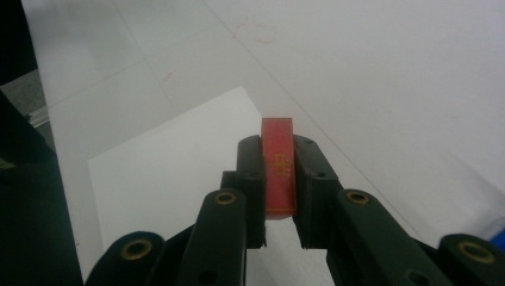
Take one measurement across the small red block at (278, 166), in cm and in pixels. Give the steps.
Physical size: about 3.6 cm
Edge pixels: (276, 118), (282, 217)
Size in the image = sqrt((282 - 276)^2 + (217 - 118)^2) = 99 px
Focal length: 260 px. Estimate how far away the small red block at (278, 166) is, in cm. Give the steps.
Distance = focal length * physical size / size in the image = 260 * 3.6 / 99 = 9.5 cm
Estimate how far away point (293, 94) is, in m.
0.224
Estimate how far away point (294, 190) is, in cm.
8.7
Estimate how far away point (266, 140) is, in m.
0.095
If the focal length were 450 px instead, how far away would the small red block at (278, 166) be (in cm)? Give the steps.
Distance = focal length * physical size / size in the image = 450 * 3.6 / 99 = 16.4 cm
